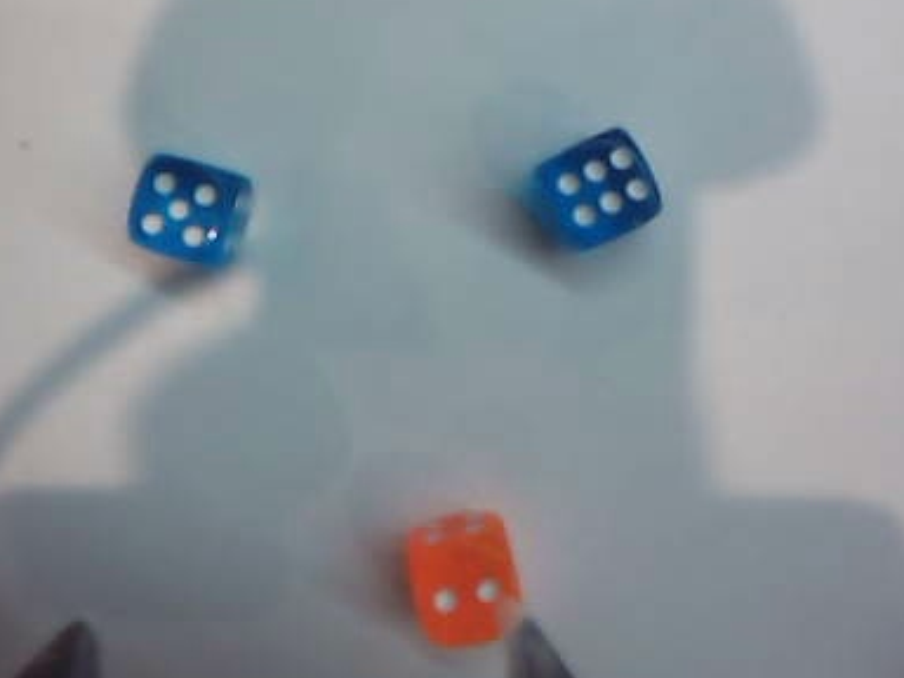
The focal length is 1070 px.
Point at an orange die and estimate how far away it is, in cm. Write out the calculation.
Pixel: (467, 589)
Edge pixels: (412, 592), (514, 566)
Span in pixels = √((514 − 412)² + (592 − 566)²) = 105 px
Real span ≈ 1.2 cm
Distance = focal length × real span / span in pixels = 1070 × 1.2 / 105 = 12.2 cm
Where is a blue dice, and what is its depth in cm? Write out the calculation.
Pixel: (189, 208)
Edge pixels: (135, 192), (244, 229)
Span in pixels = √((244 − 135)² + (229 − 192)²) = 115 px
Real span ≈ 1.4 cm
Distance = focal length × real span / span in pixels = 1070 × 1.4 / 115 = 13.0 cm
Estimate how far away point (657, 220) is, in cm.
13.3
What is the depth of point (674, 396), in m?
0.13
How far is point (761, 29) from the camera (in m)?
0.13
